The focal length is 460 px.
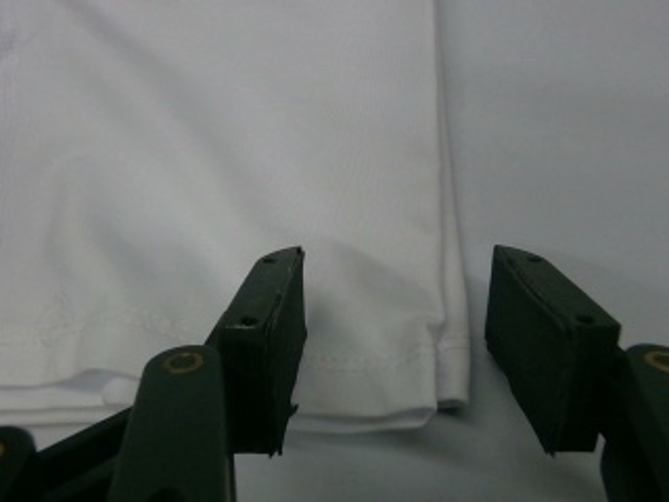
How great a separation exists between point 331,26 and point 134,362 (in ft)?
0.40

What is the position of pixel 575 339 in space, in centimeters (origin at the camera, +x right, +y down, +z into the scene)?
(3.5, 1.3, 6.4)

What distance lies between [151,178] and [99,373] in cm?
6.3

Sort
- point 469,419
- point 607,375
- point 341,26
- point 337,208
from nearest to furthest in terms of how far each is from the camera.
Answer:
point 607,375, point 469,419, point 337,208, point 341,26

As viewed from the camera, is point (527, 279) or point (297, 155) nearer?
point (527, 279)

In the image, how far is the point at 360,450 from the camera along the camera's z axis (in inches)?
3.42

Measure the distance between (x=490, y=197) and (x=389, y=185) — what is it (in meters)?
0.03

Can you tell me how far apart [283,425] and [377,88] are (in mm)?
107

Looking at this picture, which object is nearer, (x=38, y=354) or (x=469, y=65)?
(x=38, y=354)

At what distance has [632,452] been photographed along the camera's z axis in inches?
2.34

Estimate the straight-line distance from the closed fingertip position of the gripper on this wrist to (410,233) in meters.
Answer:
0.02

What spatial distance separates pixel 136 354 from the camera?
0.10 m

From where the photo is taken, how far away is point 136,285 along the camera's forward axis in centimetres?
11.5

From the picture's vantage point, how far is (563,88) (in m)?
0.13

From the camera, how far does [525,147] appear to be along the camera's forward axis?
12.5cm

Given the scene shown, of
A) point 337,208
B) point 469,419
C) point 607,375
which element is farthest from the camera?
point 337,208

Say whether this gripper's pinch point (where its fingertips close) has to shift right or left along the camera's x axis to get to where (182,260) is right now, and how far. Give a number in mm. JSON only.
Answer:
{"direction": "left", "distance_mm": 53}

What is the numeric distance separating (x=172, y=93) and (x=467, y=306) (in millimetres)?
119

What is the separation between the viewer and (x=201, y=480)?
0.05 meters

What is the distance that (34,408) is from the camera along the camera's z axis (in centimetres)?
10.1

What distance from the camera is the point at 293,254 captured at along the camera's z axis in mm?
92

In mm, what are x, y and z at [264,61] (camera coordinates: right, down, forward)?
(-23, -63, 153)

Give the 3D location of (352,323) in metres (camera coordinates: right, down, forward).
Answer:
(0.004, 0.015, 0.094)

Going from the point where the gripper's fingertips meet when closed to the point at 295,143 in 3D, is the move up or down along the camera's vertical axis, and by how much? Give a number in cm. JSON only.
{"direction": "up", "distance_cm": 3.9}

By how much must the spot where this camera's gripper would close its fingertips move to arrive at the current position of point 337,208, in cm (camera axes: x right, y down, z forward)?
(-1.4, -1.8, 1.6)

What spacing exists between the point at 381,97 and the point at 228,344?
0.10 m

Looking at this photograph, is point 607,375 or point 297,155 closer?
point 607,375
